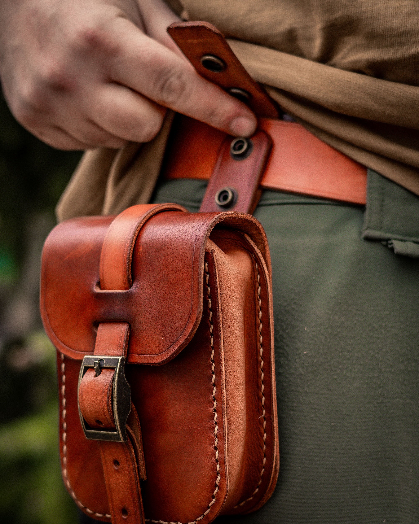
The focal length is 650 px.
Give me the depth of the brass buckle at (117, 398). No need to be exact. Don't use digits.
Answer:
Eleven inches.
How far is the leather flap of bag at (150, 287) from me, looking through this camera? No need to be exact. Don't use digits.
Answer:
Twelve inches.
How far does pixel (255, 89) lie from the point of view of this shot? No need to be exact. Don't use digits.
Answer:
Thirteen inches.
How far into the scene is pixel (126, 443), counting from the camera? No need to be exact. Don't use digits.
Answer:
Twelve inches.
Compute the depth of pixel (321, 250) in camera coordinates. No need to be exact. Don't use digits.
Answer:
Thirteen inches.
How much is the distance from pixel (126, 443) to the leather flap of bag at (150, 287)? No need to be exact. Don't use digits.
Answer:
Three inches.
